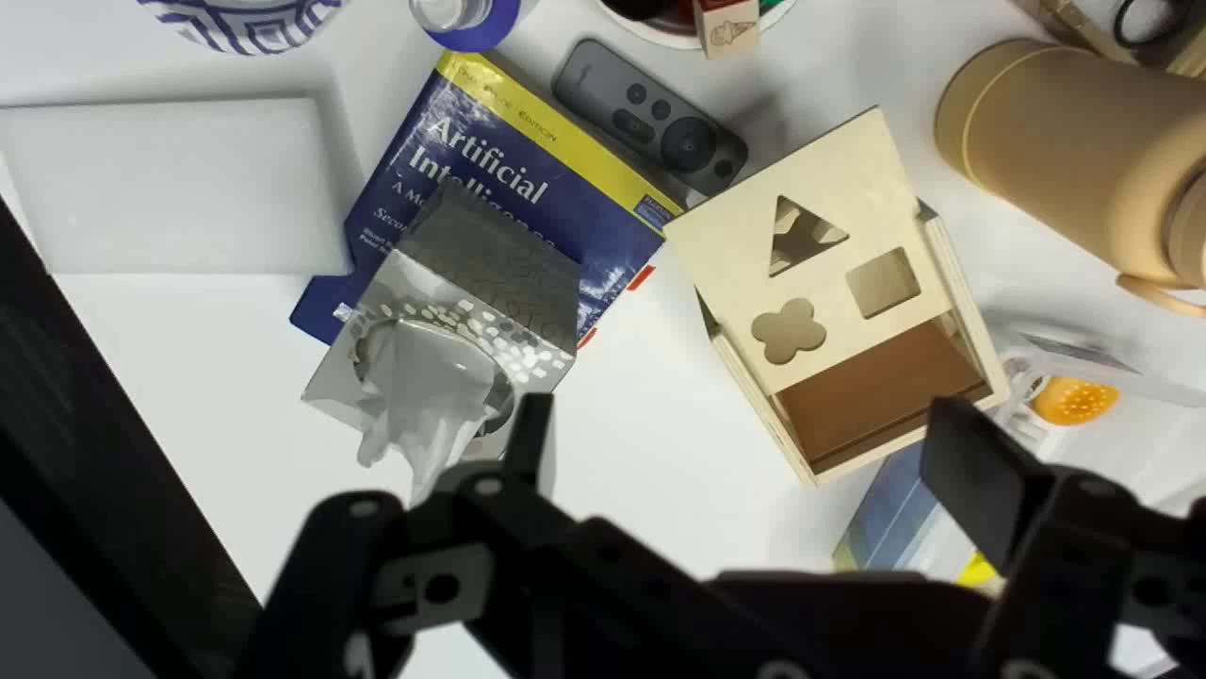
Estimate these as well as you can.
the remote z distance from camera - 0.47 meters
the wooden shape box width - 0.14 meters
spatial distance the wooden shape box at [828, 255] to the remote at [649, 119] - 0.16 meters
